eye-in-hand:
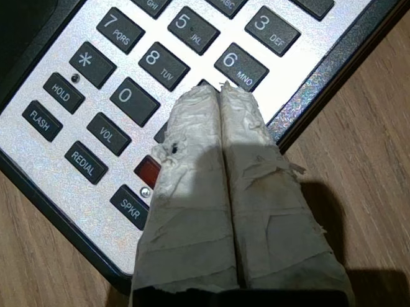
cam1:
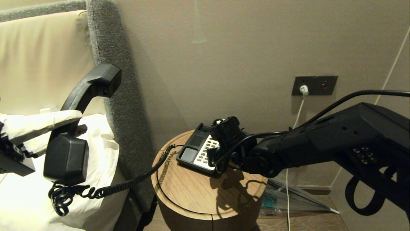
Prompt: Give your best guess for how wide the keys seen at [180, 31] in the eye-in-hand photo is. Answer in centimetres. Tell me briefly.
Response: 1.0 cm

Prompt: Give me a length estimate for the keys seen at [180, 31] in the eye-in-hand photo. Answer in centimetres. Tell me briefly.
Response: Roughly 1.5 cm.

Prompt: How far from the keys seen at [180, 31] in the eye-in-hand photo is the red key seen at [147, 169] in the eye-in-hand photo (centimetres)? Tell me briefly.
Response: Somewhere around 4.7 cm.

